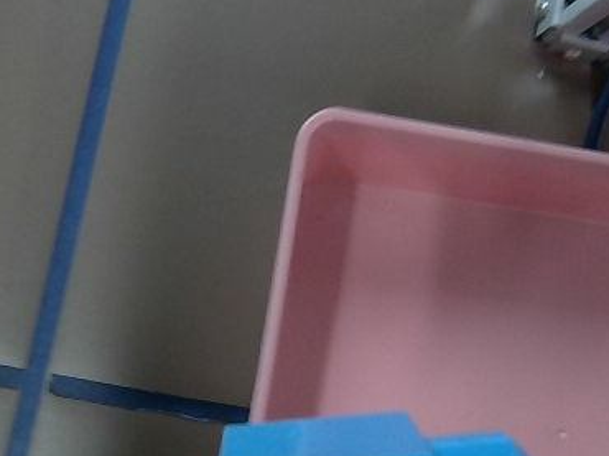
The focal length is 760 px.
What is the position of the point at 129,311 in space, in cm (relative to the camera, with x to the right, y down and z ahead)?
(-8.5, 4.1, 37.4)

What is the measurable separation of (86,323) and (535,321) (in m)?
0.23

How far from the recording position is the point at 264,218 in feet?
1.25

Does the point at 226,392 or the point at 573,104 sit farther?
the point at 573,104

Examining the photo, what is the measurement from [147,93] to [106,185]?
0.163ft

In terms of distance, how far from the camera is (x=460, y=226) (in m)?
0.39

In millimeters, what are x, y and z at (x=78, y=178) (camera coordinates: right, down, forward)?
(-109, -24, 376)

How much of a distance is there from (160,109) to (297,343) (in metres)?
0.13

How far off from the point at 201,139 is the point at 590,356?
9.04 inches

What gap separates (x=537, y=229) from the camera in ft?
1.29

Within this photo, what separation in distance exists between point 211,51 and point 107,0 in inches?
2.17

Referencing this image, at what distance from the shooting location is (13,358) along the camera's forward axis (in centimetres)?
36.7

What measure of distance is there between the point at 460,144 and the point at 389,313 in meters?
0.12

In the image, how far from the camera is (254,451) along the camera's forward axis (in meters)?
0.13

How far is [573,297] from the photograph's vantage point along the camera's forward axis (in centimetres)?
39.4

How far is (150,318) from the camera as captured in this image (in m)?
0.37

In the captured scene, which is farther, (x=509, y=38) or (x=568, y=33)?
(x=509, y=38)

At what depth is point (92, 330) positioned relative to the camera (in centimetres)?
37.2

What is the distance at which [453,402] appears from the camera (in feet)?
1.25

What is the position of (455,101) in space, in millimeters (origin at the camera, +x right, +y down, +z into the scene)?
(78, -65, 396)
